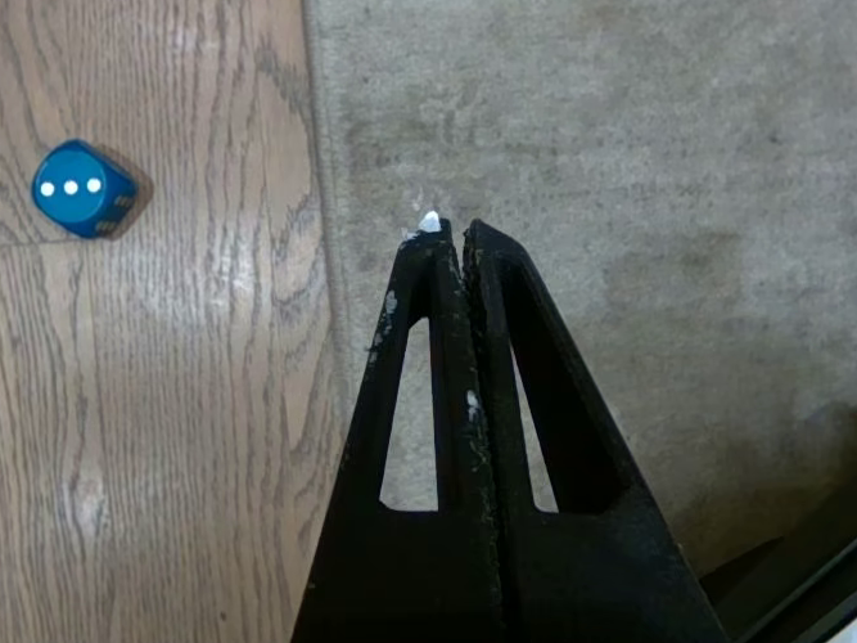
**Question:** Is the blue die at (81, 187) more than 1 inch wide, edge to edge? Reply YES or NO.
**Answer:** YES.

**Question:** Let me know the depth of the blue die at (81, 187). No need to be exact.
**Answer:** I'd say 20 inches.

